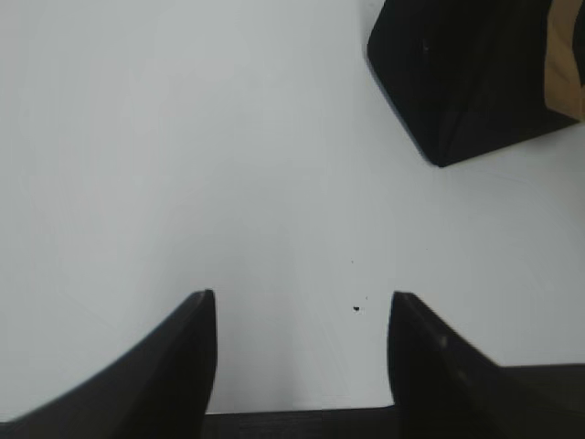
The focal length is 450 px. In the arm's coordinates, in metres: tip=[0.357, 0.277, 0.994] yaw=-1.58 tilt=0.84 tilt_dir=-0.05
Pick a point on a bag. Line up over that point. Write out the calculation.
Bag: at (466, 74)
Where the gripper would land: (283, 391)
Offset right in the picture ≈ 0.109 m
Offset up in the picture ≈ 0.181 m
Picture right, in the arm's axes = (cos(yaw), sin(yaw)) = (cos(-1.58), sin(-1.58)) = (-0.009, -1.000)
Picture up, in the arm's axes = (-sin(yaw), cos(yaw)) = (1.000, -0.009)
Move = offset right × picture right + offset up × picture up = 0.109 × (-0.009, -1.000) + 0.181 × (1.000, -0.009) = (0.180, -0.111) m
New position = tip + move = (0.357, 0.277) + (0.180, -0.111) = (0.537, 0.166) m
Length of the move = √(0.180² + (-0.111)²) = 0.211 m
Lined up before moving (within 0.02 m)? 0.211 ≥ 0.02, so no
